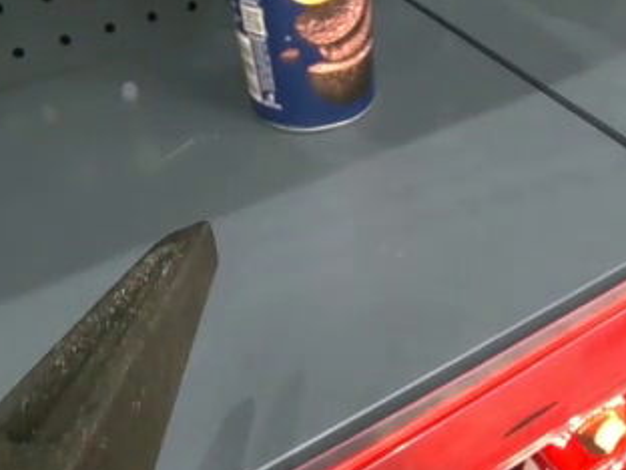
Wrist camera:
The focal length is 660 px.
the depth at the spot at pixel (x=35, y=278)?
~259 mm

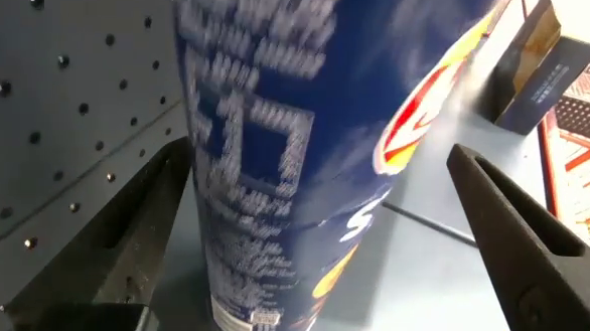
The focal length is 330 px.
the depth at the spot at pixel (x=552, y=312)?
~74 mm

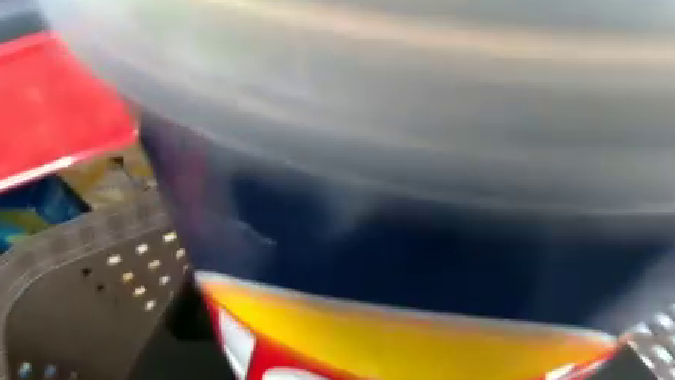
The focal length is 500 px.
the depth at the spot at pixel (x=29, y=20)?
~167 mm

